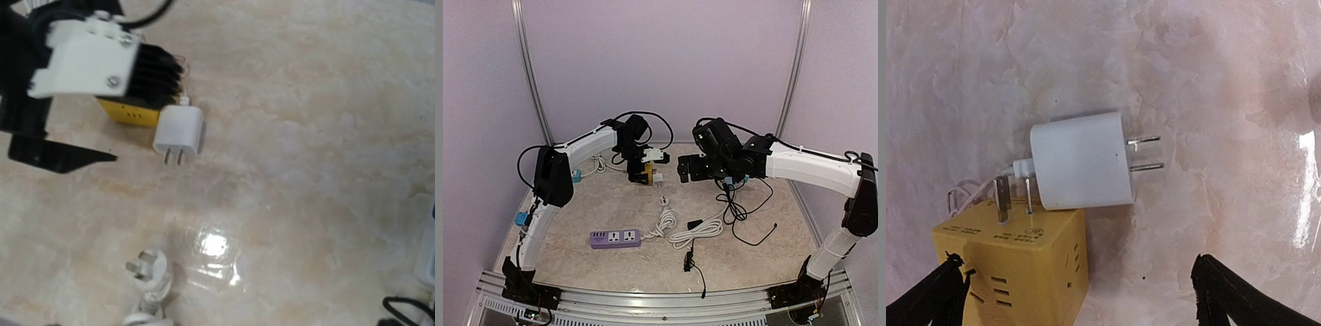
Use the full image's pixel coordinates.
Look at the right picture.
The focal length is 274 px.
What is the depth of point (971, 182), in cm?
16.8
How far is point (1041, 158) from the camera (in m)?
0.122
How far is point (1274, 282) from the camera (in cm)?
12.0
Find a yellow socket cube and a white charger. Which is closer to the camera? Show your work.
Yellow socket cube: at (1019, 265), depth ~ 9.5 cm
White charger: at (1081, 159), depth ~ 11.8 cm
Comparison: 9.5 < 11.8
Answer: yellow socket cube
